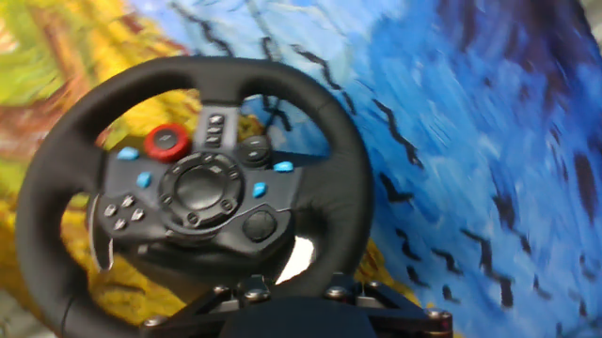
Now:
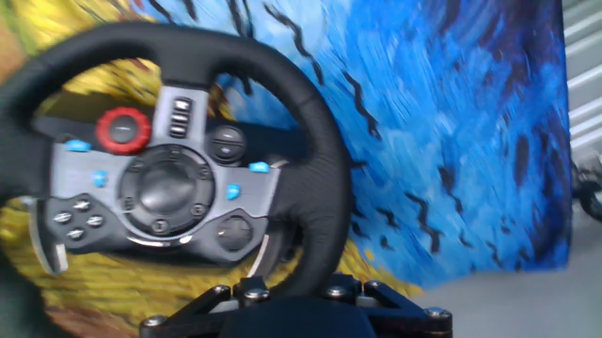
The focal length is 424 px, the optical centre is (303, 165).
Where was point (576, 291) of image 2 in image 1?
out of view
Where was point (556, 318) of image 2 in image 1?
out of view
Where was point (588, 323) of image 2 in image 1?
out of view
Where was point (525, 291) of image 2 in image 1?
out of view
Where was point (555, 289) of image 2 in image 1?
out of view
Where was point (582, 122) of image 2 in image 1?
out of view
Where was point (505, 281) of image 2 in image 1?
out of view
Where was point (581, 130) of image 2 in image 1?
out of view
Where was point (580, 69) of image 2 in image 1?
out of view
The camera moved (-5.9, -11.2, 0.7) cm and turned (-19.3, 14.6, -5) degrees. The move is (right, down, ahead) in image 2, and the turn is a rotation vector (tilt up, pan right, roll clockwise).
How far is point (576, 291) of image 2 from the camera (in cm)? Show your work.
In image 1: out of view, so can't triangulate
Estimated depth ≈ 64.1 cm
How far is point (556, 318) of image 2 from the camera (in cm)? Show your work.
In image 1: out of view, so can't triangulate
Estimated depth ≈ 63.6 cm
